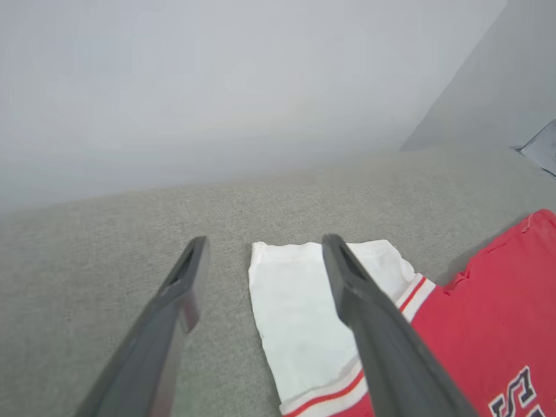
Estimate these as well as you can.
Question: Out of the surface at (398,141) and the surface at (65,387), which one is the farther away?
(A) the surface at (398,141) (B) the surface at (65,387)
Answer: A

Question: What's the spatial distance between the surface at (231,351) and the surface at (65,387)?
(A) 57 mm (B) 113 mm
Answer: B

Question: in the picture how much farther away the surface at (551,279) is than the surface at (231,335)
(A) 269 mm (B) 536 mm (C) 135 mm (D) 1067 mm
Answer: C

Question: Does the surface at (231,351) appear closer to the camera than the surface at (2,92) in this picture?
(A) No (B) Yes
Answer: B

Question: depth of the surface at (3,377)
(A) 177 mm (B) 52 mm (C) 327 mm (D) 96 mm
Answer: A

